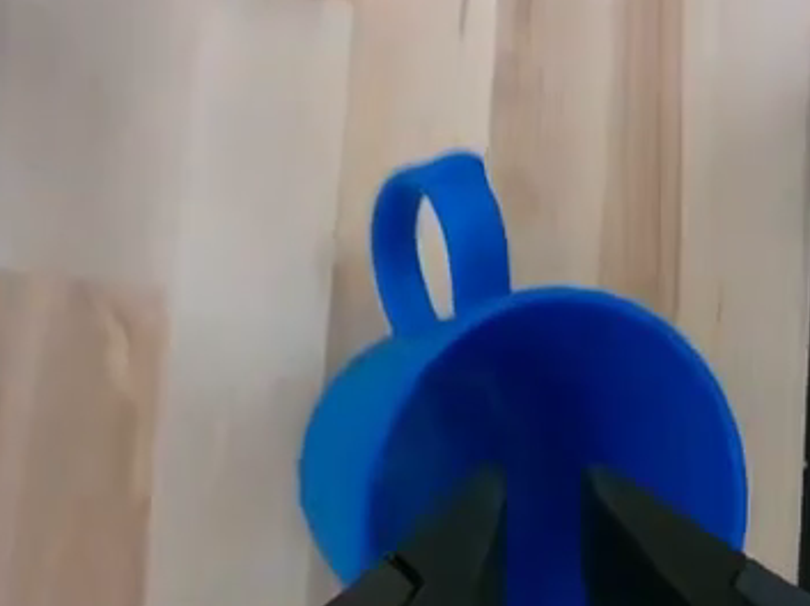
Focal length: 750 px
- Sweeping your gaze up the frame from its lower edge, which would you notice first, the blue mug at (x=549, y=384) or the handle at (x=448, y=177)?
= the blue mug
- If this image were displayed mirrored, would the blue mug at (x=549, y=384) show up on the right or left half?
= left
